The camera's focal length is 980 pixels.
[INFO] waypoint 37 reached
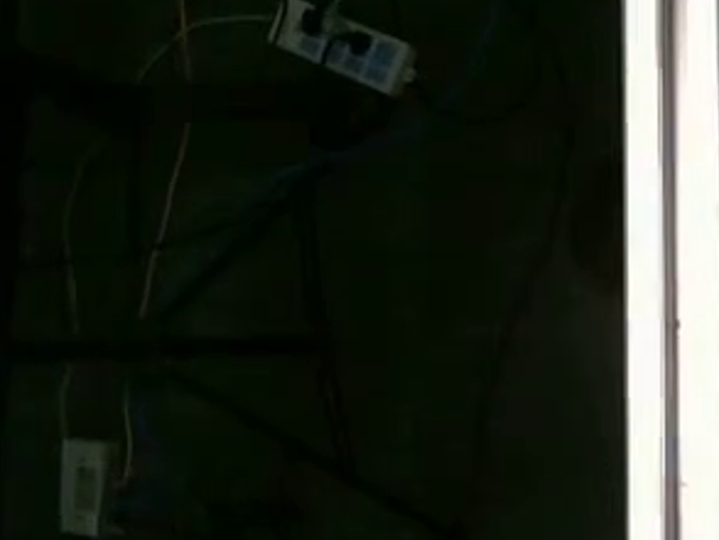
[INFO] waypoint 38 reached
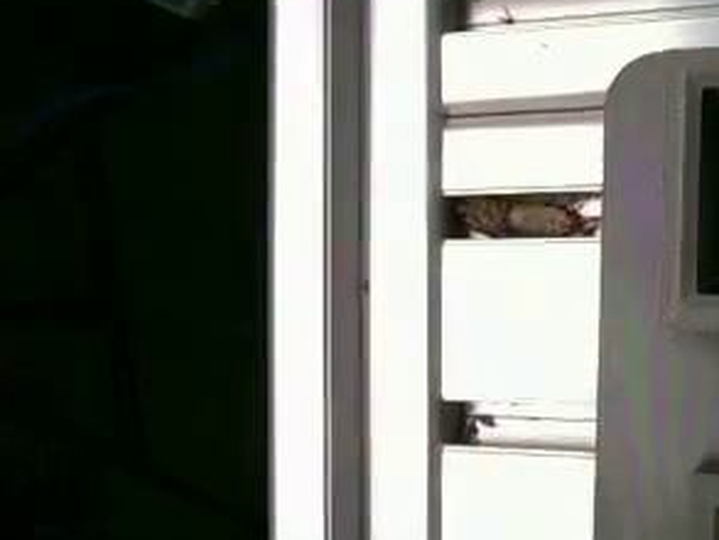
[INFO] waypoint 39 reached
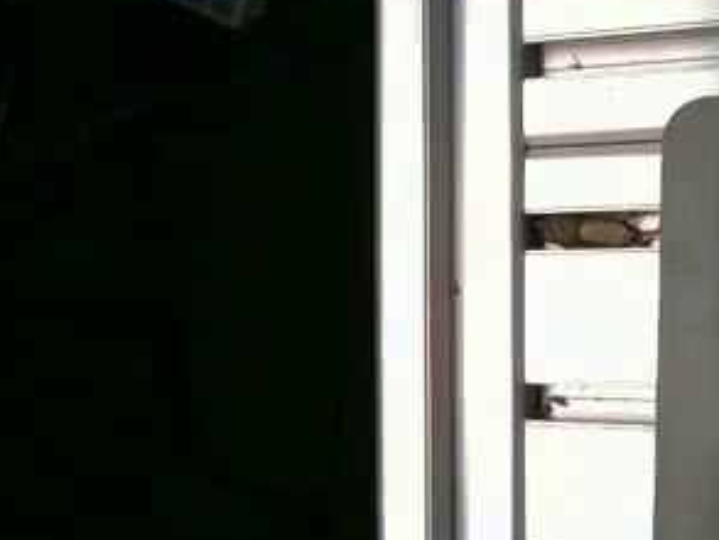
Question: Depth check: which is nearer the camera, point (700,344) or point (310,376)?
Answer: point (700,344)

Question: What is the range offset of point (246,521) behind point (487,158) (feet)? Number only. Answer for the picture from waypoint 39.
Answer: 3

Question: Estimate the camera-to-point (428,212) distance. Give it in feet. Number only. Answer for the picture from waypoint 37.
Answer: 4

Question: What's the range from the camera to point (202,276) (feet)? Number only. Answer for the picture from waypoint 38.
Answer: 3

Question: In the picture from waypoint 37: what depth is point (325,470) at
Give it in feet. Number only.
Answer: 4

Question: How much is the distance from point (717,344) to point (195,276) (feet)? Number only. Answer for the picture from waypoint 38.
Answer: 3

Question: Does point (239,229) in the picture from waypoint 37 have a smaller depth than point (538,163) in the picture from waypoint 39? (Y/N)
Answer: N.

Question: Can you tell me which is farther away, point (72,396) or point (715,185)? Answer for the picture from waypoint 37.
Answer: point (72,396)

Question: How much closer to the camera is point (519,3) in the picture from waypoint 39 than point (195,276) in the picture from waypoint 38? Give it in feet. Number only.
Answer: 3

